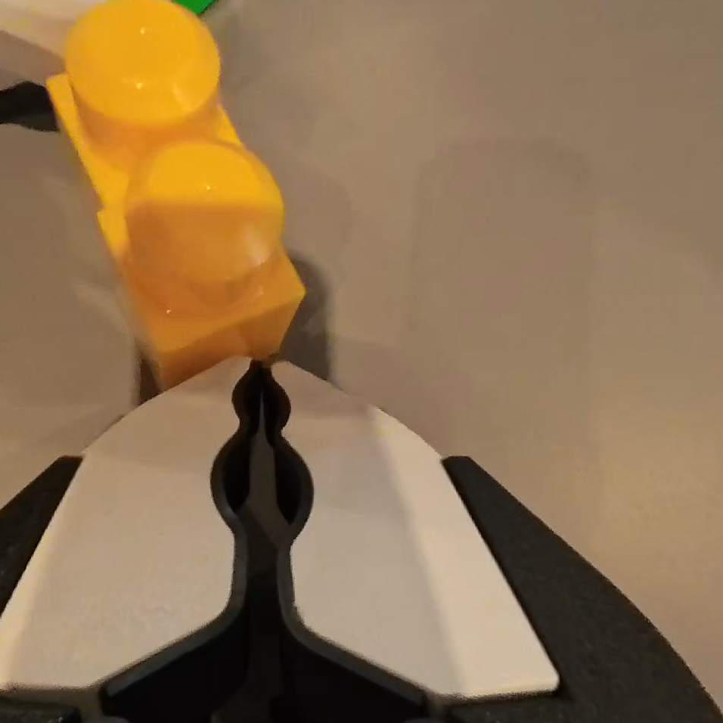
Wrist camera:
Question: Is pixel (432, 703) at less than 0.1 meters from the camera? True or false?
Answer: true

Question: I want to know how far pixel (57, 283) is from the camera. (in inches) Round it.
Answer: Approximately 6 inches.

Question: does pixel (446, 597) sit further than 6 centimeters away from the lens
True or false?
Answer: true

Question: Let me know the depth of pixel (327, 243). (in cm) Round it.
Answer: Approximately 17 centimeters.

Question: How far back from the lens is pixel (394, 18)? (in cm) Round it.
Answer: Roughly 20 centimeters.

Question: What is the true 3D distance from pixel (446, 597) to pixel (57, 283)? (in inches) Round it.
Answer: They're about 5 inches apart.

